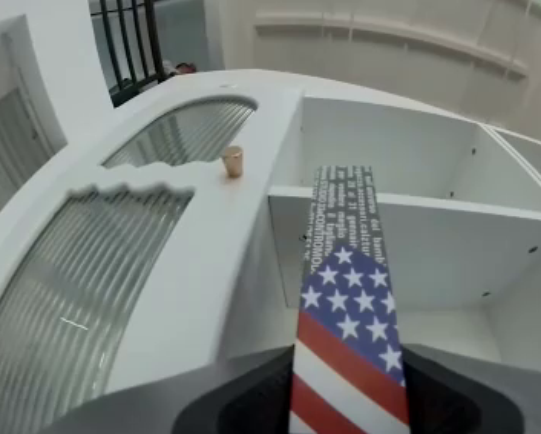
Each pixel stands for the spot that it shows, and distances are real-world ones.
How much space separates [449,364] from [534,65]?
251.75 inches

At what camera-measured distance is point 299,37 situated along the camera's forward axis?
139.08 inches

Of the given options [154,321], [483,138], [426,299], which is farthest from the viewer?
[483,138]

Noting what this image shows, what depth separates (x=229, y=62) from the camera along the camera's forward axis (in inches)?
125.47

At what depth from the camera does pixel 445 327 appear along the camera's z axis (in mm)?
292

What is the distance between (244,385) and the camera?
70 mm

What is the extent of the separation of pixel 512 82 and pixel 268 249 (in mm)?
6134

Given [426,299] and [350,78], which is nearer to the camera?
[426,299]

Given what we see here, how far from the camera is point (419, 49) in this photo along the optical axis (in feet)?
10.257

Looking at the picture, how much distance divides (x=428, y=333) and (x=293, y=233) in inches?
11.72

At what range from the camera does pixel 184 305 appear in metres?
0.130

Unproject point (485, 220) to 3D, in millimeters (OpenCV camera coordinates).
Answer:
(221, -1, 173)

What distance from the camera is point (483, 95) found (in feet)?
10.378

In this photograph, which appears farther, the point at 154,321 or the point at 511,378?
the point at 154,321

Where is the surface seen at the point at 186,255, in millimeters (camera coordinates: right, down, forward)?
(-56, 24, 156)

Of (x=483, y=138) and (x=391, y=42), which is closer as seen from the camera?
(x=483, y=138)

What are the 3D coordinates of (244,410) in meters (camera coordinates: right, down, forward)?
(-0.013, 0.063, 0.065)

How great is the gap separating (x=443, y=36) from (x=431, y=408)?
5.250 meters

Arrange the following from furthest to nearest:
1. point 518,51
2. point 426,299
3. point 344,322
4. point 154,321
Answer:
1. point 518,51
2. point 426,299
3. point 154,321
4. point 344,322

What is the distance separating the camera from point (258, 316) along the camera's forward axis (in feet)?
0.635

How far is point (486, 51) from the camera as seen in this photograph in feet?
8.694

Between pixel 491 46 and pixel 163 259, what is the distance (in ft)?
19.086

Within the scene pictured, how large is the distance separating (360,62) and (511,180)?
4407 millimetres
